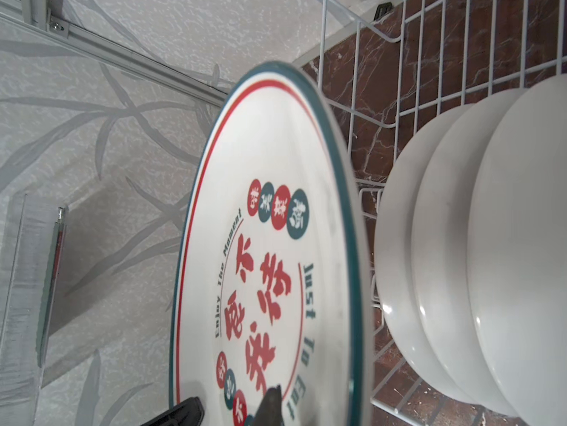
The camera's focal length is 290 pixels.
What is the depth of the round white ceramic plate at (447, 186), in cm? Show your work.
True size: about 14.6 cm
Opposite edges: (461, 389), (469, 109)
Apparent size = sqrt((469 - 461)^2 + (389 - 109)^2) = 280 px
Distance from the camera = focal length * true size / apparent size = 290 * 14.6 / 280 = 15.1 cm
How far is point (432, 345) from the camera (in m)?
0.164
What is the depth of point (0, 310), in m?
0.504
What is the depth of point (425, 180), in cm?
16.1
